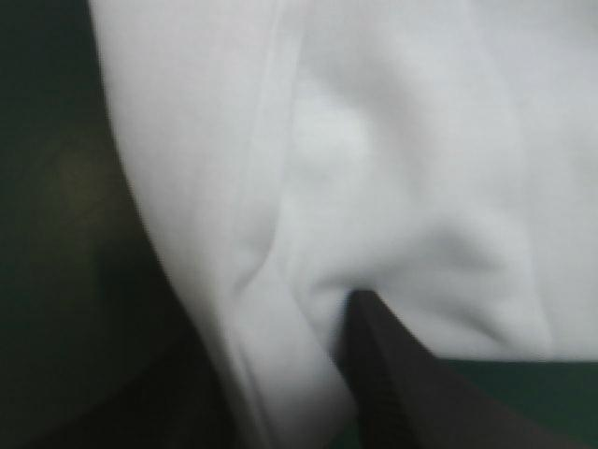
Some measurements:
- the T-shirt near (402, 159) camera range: 110mm
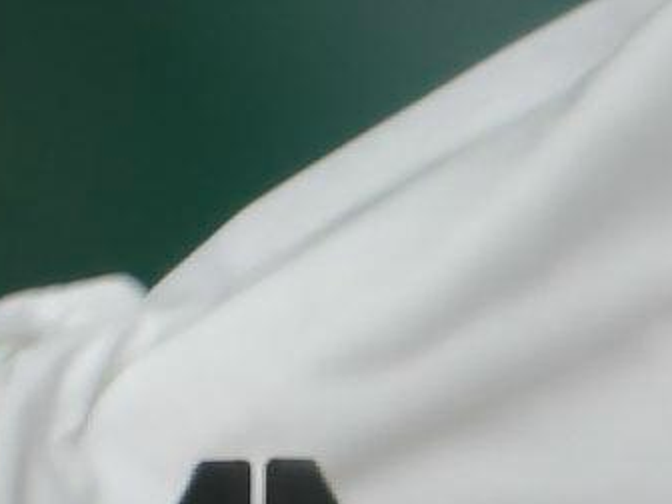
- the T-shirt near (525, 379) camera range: 241mm
